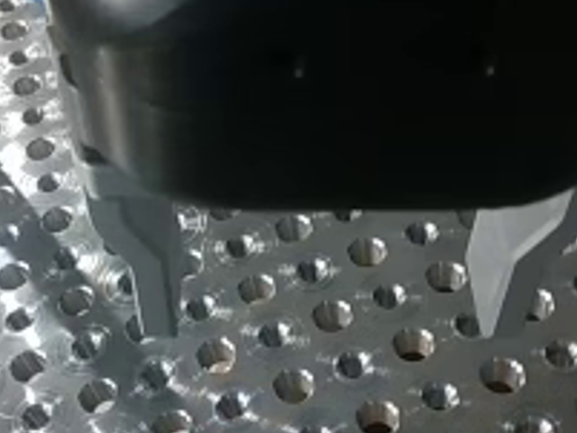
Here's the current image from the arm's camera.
1. Please estimate how far the point at (400,374) lies from the point at (391,308). Give it in mm. Leave out the unit.
17
2. What's the z-distance of the point at (423,339) from the camera, in mm? Leave out the unit.
197
3. What's the depth to the point at (391,308), in mm? Leave out the unit.
201
4. quick q: the point at (35,345) farther from cam than the point at (53,170)? True or false?
false
5. Find the depth of the point at (400,374). Give it in mm. Leave out the unit.
190
6. camera to the point at (44,402) distance pls
Give it in mm. Leave out the unit.
195
7. From this vantage point, how far off is the point at (397,336), in mm? Leave out the unit.
197
8. Using depth, how far is the point at (53,170) from the point at (397,336), in mm? Leave out the unit.
109
